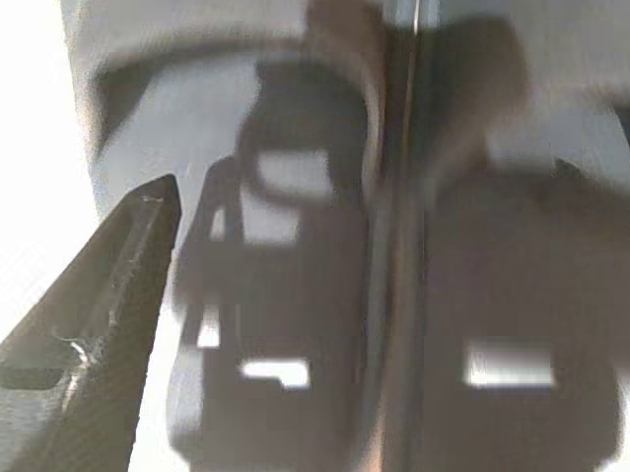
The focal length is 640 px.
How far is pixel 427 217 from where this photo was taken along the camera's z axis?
165 millimetres

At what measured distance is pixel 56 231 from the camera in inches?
7.48

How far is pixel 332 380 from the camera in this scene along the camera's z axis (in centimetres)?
17.2

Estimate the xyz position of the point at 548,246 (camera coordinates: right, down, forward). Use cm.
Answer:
(6.0, 0.3, 15.9)

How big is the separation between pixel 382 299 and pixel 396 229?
1.9 cm

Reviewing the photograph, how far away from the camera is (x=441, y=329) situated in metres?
0.166

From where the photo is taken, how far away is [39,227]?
0.190 m

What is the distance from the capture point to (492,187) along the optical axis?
0.162 m

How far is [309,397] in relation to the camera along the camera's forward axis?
0.171 m

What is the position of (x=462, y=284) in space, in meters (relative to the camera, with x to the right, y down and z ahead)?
(0.039, 0.012, 0.165)

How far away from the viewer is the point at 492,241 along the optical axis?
0.162 metres

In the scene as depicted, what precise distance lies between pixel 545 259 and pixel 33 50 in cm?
15.3

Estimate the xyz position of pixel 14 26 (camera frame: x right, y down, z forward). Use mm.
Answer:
(-85, -60, 186)

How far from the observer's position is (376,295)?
0.169 m

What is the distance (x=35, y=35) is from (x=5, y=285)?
0.072 m
